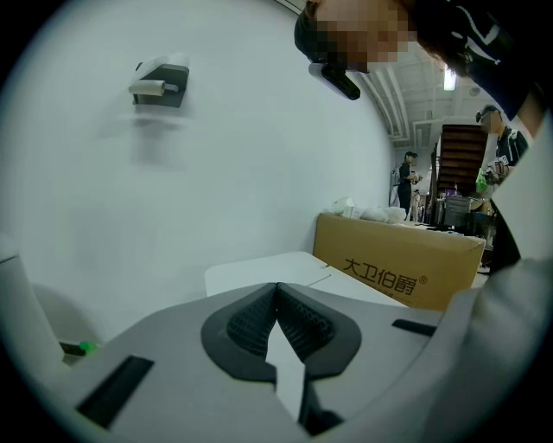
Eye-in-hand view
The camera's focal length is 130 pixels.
i need the depth for the spot at pixel (329, 252)
A) 23.3 centimetres B) 40.6 centimetres C) 70.9 centimetres
C
I need to know which of the spot at pixel (359, 292) and the spot at pixel (265, 255) is farther from the camera.
A) the spot at pixel (359, 292) B) the spot at pixel (265, 255)
B
Can you tell if the spot at pixel (264, 163) is more than 30 centimetres away from the camera?
A) Yes B) No
A
Identify whichever of the spot at pixel (367, 118) and the spot at pixel (379, 194) lies farther from the camera.
A) the spot at pixel (367, 118) B) the spot at pixel (379, 194)
B
Depth reading at the spot at pixel (308, 108)?
A) 60.1 centimetres B) 106.4 centimetres C) 188.6 centimetres D) 33.9 centimetres
A
how far is it the spot at pixel (308, 108) to the spot at pixel (329, 252)
A) 57.5 centimetres B) 83.6 centimetres C) 121.6 centimetres
B
